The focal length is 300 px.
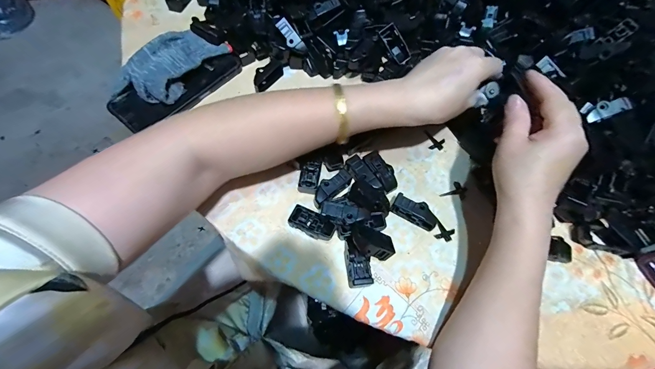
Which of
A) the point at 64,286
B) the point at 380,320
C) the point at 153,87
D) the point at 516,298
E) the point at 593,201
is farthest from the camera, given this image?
the point at 153,87

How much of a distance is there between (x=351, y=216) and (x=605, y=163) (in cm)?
27.6

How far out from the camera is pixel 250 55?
1.388 feet

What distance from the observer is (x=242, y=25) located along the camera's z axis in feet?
1.279

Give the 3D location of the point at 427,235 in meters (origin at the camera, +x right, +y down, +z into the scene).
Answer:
(0.109, 0.055, 0.326)

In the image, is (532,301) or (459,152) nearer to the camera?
(532,301)

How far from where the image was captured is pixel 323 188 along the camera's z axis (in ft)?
1.063

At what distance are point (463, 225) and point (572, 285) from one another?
119 mm

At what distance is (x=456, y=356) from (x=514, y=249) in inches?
3.98

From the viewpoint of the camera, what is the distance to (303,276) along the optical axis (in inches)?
12.02

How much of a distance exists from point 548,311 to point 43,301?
400 millimetres

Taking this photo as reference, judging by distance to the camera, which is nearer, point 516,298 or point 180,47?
point 516,298

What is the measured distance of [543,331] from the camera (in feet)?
0.949

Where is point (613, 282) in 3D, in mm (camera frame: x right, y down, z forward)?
(298, 102, 312)

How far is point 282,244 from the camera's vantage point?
1.039 ft

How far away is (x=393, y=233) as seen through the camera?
323 mm

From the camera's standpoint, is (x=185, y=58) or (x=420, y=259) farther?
(x=185, y=58)

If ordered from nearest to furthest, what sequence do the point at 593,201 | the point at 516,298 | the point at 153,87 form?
the point at 516,298
the point at 593,201
the point at 153,87

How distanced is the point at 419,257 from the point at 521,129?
0.154 m

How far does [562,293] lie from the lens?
304 millimetres

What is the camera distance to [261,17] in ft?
1.265

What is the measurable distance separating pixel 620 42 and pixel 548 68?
0.083 metres

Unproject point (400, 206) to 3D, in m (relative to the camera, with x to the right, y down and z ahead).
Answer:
(0.077, 0.023, 0.316)
